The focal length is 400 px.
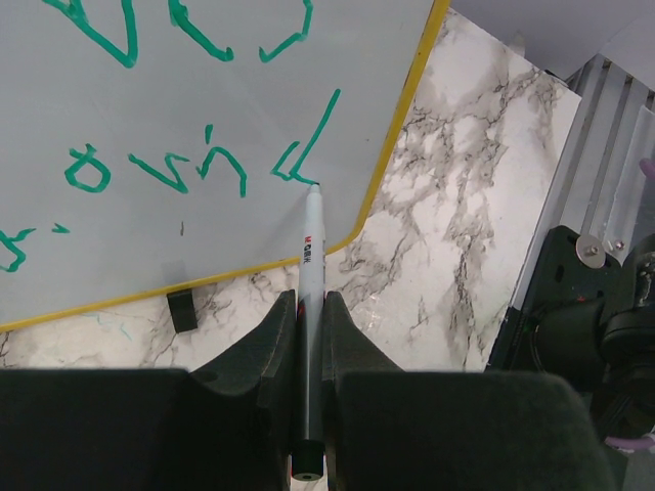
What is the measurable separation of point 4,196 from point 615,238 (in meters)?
0.433

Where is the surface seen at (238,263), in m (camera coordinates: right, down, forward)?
(-0.054, 0.008, 0.235)

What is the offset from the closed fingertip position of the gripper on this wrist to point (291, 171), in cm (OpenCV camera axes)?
(-1.2, -5.6, 4.1)

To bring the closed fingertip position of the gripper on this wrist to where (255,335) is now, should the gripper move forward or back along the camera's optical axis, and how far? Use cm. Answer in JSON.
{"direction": "back", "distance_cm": 4.7}

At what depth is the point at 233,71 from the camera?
0.140 m

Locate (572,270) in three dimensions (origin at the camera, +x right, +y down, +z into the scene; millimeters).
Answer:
(200, 17, 329)

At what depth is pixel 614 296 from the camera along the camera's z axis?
8.52 inches

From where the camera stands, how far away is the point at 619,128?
1.322ft

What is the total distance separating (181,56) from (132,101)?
2.3 cm

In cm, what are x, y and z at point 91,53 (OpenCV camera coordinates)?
(-7.1, -5.9, 11.8)

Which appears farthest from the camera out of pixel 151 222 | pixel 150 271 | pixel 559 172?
pixel 559 172

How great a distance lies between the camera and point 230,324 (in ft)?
0.833

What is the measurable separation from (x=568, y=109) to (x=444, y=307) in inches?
9.98

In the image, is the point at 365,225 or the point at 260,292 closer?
the point at 260,292

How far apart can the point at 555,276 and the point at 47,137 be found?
1.116 ft

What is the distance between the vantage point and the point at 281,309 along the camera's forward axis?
12.3 cm

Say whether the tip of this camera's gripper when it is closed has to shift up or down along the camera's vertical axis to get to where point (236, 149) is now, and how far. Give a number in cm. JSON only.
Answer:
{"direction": "up", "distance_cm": 6.1}

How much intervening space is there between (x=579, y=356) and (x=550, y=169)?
0.617 feet

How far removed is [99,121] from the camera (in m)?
0.136

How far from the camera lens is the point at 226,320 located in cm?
25.4

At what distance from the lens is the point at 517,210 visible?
0.340 meters

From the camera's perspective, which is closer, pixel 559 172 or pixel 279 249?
pixel 279 249

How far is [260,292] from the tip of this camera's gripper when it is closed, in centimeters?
12.2

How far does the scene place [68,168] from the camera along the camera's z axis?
0.146 m

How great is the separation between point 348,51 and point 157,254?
0.133 meters

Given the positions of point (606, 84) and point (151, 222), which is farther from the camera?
point (606, 84)

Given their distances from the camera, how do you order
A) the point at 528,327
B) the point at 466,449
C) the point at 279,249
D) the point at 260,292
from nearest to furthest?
the point at 466,449, the point at 279,249, the point at 260,292, the point at 528,327
